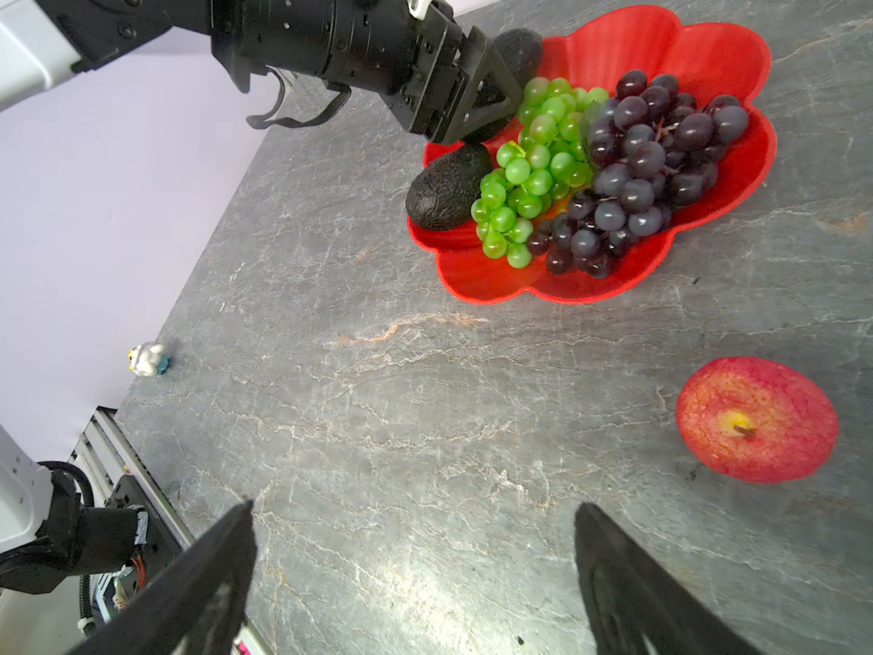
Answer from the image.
Should the camera pan left to bring the red scalloped fruit bowl at pixel [718, 55] to the centre of the shot? no
Suppose the camera faces due south. Is the red apple at pixel [758, 426] on the east or west side of the blackish avocado at pixel [446, 187]? west
With only the camera's flash lighting them and equally reflective surfaces, which should I tell someone will look dimmer, the blackish avocado at pixel [446, 187] or the red apple at pixel [758, 426]? the blackish avocado
If someone denied that the blackish avocado at pixel [446, 187] is nearer the camera than the red apple at pixel [758, 426], would they be right or wrong? right
Pushing the blackish avocado at pixel [446, 187] in a straight line until it touches the red apple at pixel [758, 426]: which way does the blackish avocado at pixel [446, 187] travel in the camera's view, left or right? right
Which half of the frame is the worse place to drop a tool that must not touch the part of the red scalloped fruit bowl at pixel [718, 55], right or left? right
